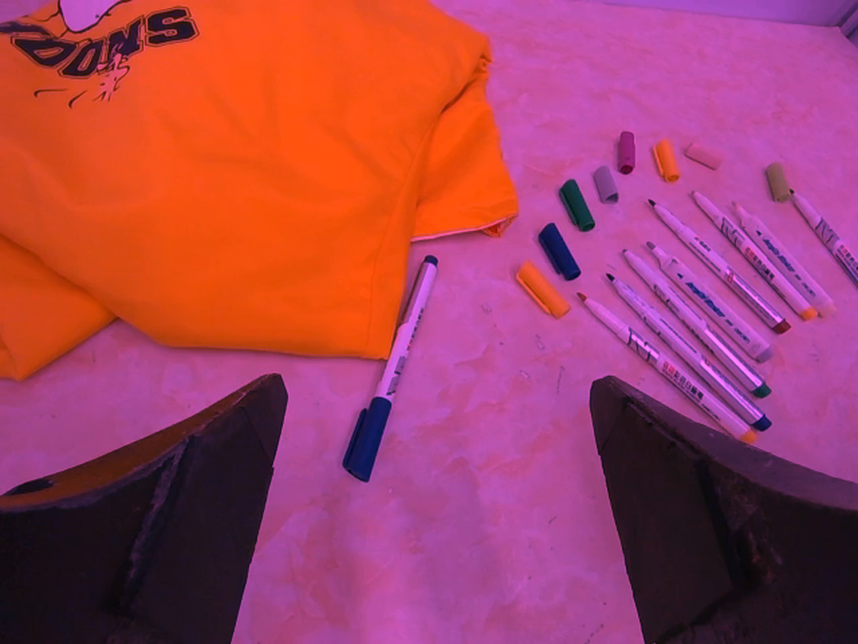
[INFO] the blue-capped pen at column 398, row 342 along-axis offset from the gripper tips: 9 centimetres
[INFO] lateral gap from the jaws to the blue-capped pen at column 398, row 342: left 2 centimetres
